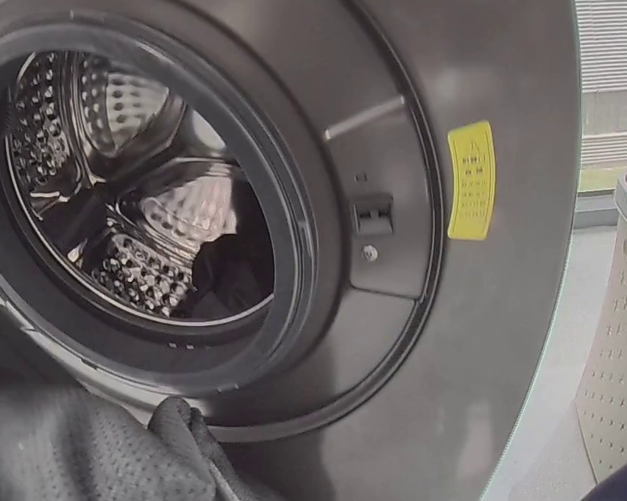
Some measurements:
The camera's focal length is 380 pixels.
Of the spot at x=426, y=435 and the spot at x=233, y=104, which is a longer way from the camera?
the spot at x=426, y=435

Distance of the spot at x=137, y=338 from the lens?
36 centimetres

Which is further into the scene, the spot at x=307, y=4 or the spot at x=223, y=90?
the spot at x=223, y=90

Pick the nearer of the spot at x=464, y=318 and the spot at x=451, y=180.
the spot at x=451, y=180

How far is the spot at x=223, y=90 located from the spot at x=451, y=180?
11 centimetres

